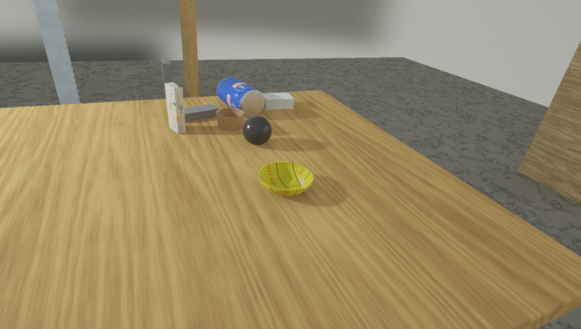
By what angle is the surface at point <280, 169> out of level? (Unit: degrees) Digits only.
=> 50
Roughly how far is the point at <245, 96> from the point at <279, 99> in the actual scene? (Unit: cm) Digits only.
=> 11.4
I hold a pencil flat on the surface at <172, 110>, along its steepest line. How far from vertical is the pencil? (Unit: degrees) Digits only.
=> 0
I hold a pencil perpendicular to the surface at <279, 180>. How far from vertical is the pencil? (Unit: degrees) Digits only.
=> 2
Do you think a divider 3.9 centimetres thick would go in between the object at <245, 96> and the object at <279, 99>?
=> no
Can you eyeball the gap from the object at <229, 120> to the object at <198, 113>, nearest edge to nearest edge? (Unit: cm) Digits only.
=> 3.1
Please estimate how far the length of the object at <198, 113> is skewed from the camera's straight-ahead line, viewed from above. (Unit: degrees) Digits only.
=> 50
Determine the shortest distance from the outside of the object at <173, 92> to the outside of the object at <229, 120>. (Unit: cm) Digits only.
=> 6.6
